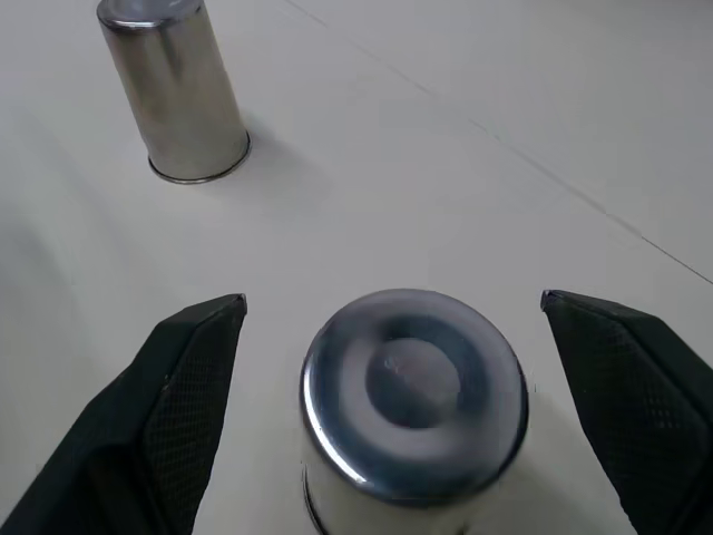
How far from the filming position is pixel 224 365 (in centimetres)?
8.6

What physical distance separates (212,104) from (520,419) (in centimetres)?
20.6

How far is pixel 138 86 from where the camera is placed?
21.2cm

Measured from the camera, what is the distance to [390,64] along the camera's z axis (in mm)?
329

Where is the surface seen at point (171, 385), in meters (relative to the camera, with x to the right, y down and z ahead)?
(-0.026, 0.017, 0.064)

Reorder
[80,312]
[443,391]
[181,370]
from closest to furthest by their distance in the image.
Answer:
[181,370] → [443,391] → [80,312]

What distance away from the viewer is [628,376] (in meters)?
0.07

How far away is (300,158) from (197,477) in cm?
21.3

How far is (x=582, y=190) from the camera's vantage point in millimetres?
243

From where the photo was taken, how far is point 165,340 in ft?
0.24

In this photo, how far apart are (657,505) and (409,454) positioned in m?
0.04

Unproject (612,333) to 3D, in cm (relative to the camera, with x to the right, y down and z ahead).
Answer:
(4.6, 1.2, 7.6)

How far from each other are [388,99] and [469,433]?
25.9 cm

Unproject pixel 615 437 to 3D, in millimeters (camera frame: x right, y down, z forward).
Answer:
(45, 29, 74)

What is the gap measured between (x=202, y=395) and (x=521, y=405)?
0.06 metres

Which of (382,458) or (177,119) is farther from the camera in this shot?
(177,119)

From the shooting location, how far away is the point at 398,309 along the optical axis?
10.0 centimetres

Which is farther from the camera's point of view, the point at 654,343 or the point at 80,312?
the point at 80,312

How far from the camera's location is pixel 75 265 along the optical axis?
0.21 meters

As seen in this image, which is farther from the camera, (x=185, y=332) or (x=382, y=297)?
(x=382, y=297)

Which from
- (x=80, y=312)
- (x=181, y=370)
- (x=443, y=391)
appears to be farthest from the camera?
(x=80, y=312)

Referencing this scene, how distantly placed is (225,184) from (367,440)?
0.20 meters

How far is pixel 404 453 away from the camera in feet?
0.27
